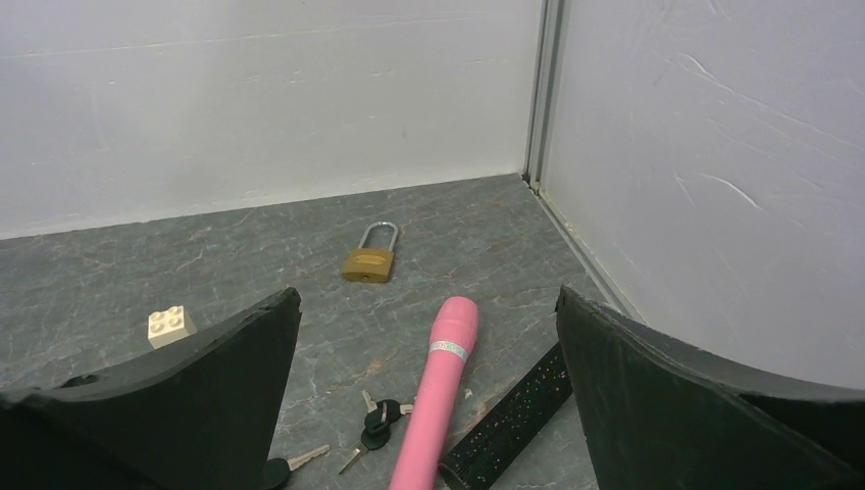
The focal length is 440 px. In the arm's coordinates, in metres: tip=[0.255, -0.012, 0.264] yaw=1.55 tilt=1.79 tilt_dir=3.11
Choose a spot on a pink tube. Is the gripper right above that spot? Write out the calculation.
Pink tube: at (455, 327)
Where the gripper would land: below the image
Offset right in the image ≈ 0.016 m
Offset up in the image ≈ 0.177 m
Image right, in the arm's axes = (cos(yaw), sin(yaw)) = (cos(1.55), sin(1.55)) = (0.021, 1.000)
Image up, in the arm's axes = (-sin(yaw), cos(yaw)) = (-1.000, 0.021)
Move = offset right × image right + offset up × image up = 0.016 × (0.021, 1.000) + 0.177 × (-1.000, 0.021) = (-0.177, 0.020) m
Goal = tip + move = (0.255, -0.012) + (-0.177, 0.020) = (0.078, 0.008) m
Length of the move = √((-0.177)² + 0.020²) = 0.178 m
Lined up (within 0.02 m)? 0.178 ≥ 0.02, so no
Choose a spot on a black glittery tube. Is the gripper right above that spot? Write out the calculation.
Black glittery tube: at (491, 446)
Where the gripper would land: below the image
Offset right in the image ≈ 0.039 m
Offset up in the image ≈ 0.064 m
Image right, in the arm's axes = (cos(yaw), sin(yaw)) = (cos(1.55), sin(1.55)) = (0.021, 1.000)
Image up, in the arm's axes = (-sin(yaw), cos(yaw)) = (-1.000, 0.021)
Move = offset right × image right + offset up × image up = 0.039 × (0.021, 1.000) + 0.064 × (-1.000, 0.021) = (-0.063, 0.040) m
Goal = tip + move = (0.255, -0.012) + (-0.063, 0.040) = (0.192, 0.028) m
Length of the move = √((-0.063)² + 0.040²) = 0.075 m
Lined up (within 0.02 m)? 0.075 ≥ 0.02, so no
